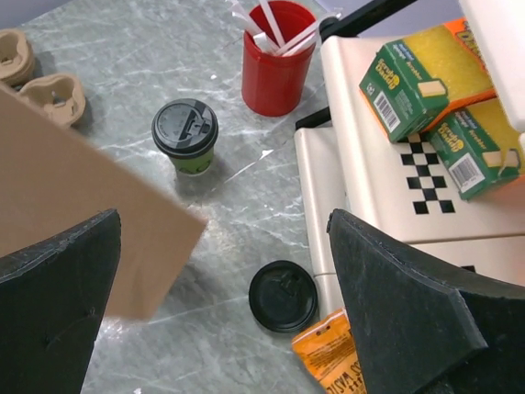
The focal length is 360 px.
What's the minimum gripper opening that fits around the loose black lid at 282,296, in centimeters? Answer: About 9.2cm, judging by the image.
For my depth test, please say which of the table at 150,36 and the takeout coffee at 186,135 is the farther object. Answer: The farther one is the table.
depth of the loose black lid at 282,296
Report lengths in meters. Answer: Roughly 0.495m from the viewpoint.
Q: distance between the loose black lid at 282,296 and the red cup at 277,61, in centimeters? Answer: ~32.2cm
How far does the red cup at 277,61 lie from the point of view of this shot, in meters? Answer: 0.495m or so.
